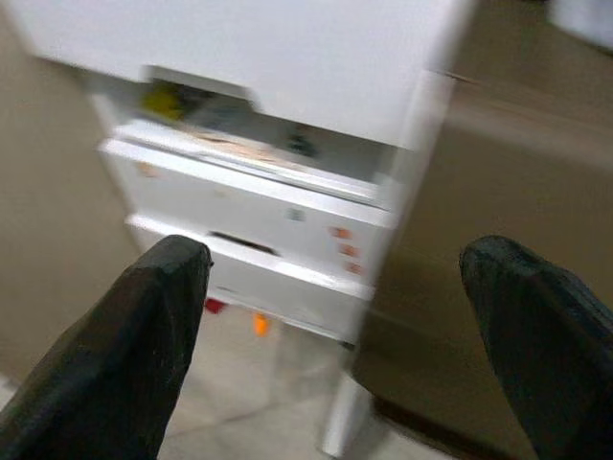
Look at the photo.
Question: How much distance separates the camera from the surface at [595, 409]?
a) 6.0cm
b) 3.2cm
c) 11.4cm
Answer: a) 6.0cm

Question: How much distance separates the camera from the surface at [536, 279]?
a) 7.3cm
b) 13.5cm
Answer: a) 7.3cm

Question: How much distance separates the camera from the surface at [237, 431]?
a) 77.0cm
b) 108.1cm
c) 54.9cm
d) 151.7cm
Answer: a) 77.0cm

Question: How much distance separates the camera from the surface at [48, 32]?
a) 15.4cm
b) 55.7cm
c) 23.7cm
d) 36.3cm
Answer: d) 36.3cm

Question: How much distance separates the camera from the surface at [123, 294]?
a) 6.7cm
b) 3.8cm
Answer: a) 6.7cm

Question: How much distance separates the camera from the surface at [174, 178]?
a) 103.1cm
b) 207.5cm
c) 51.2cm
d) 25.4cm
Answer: c) 51.2cm

